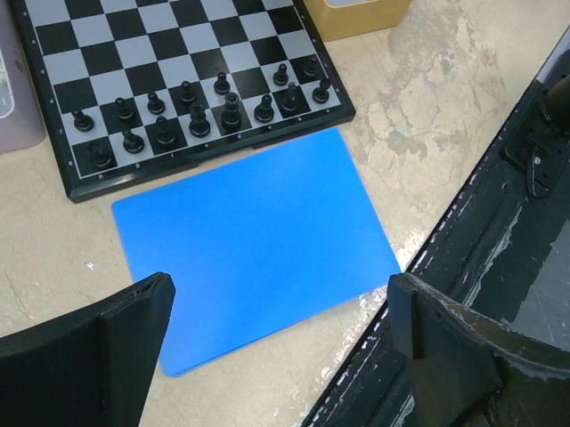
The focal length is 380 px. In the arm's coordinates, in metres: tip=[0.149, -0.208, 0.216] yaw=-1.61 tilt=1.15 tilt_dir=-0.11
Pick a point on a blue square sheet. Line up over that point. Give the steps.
Blue square sheet: at (261, 231)
Spot straight below the gripper: (258, 315)
Gap right in the picture ≈ -0.001 m
Gap up in the picture ≈ 0.074 m
Picture right, in the arm's axes = (cos(yaw), sin(yaw)) = (cos(-1.61), sin(-1.61)) = (-0.039, -0.999)
Picture up, in the arm's axes = (-sin(yaw), cos(yaw)) = (0.999, -0.039)
Move = gap right × picture right + gap up × picture up = -0.001 × (-0.039, -0.999) + 0.074 × (0.999, -0.039) = (0.074, -0.002) m
Target = tip + move = (0.149, -0.208) + (0.074, -0.002) = (0.223, -0.210) m
Length of the move = √(0.074² + (-0.002)²) = 0.074 m
Lined up before moving (within 0.02 m)? 0.074 ≥ 0.02, so no
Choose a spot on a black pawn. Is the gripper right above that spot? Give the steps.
Black pawn: at (83, 120)
Spot straight below the gripper: (258, 315)
Gap right in the picture ≈ -0.161 m
Gap up in the picture ≈ 0.160 m
Picture right, in the arm's axes = (cos(yaw), sin(yaw)) = (cos(-1.61), sin(-1.61)) = (-0.039, -0.999)
Picture up, in the arm's axes = (-sin(yaw), cos(yaw)) = (0.999, -0.039)
Move = gap right × picture right + gap up × picture up = -0.161 × (-0.039, -0.999) + 0.160 × (0.999, -0.039) = (0.166, 0.155) m
Target = tip + move = (0.149, -0.208) + (0.166, 0.155) = (0.315, -0.053) m
Length of the move = √(0.166² + 0.155²) = 0.227 m
Lined up (within 0.02 m)? 0.227 ≥ 0.02, so no
